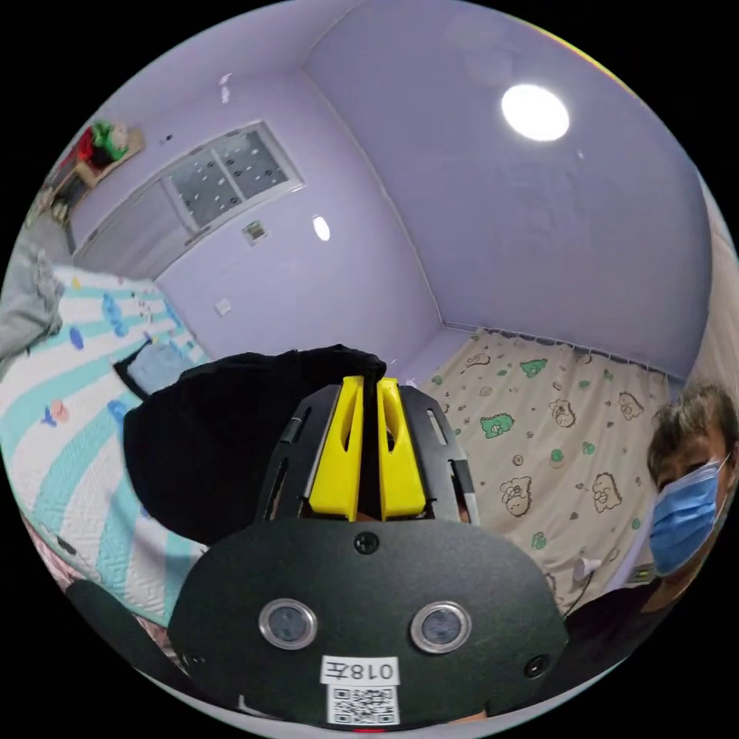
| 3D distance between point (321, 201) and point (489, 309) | 2.32 meters |
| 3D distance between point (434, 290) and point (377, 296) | 0.95 meters |
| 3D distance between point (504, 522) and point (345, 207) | 3.24 meters |
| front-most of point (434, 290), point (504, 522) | point (504, 522) |
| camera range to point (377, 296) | 2.52 meters |
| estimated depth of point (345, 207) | 2.01 meters |
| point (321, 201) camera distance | 1.86 meters |
